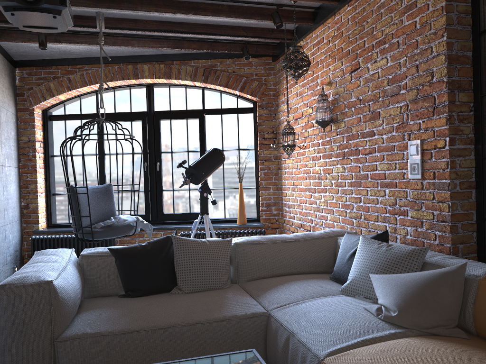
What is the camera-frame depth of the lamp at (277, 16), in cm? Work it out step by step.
Edges: (274, 11), (279, 28)
Real size across the line of sight ~ 17.3 cm
Size in pixels = sqrt((279 - 274)**2 + (28 - 11)**2) = 18 px
Focal length ~ 420 px
Depth = focal length * real size / size in pixels = 420 * 17.3 / 18 = 403.7 cm
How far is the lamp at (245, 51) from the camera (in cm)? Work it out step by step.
Edges: (245, 42), (245, 60)
Real size across the line of sight ~ 21.1 cm
Size in pixels = 60 - 42 = 18 px
Depth = focal length * real size / size in pixels = 420 * 21.1 / 18 = 492.3 cm
